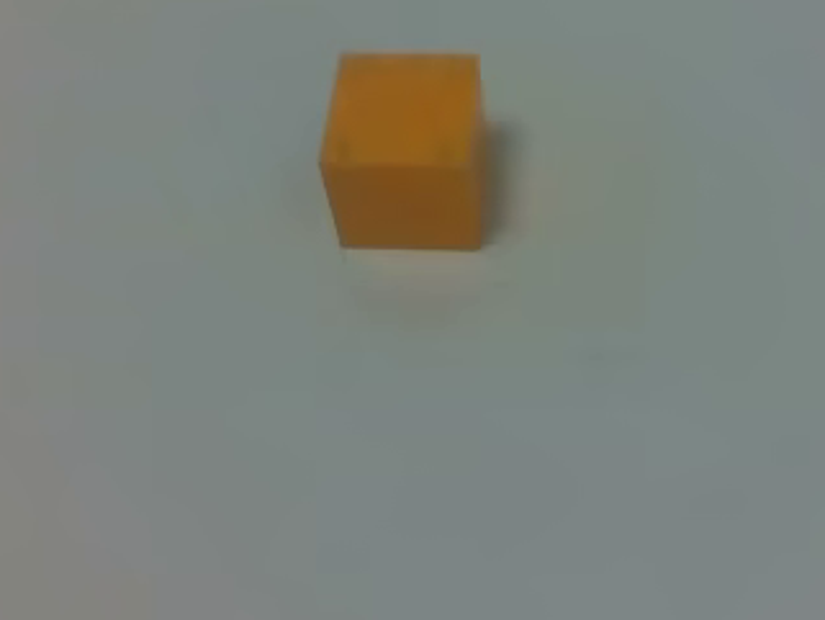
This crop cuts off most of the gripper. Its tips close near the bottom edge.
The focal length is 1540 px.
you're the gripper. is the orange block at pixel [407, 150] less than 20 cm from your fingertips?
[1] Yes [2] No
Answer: [2] No
